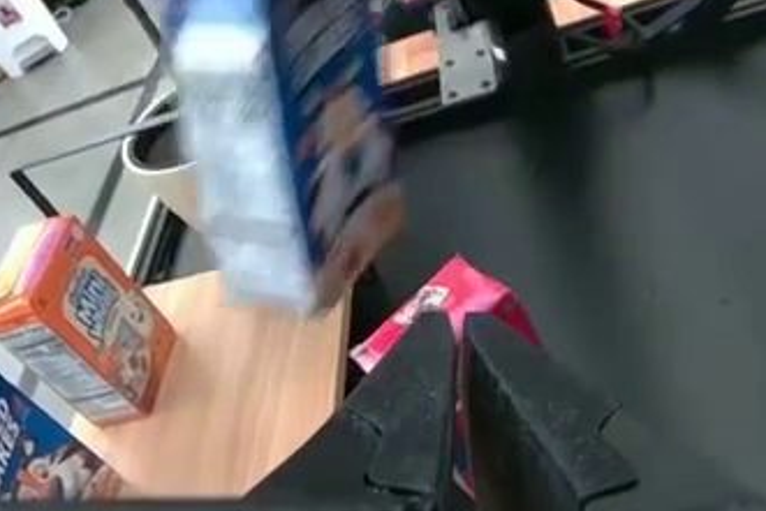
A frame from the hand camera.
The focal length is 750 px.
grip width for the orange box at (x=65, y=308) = 8 cm
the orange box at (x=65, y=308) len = 13 cm
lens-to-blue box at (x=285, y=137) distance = 23 cm
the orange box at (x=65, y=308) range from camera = 44 cm
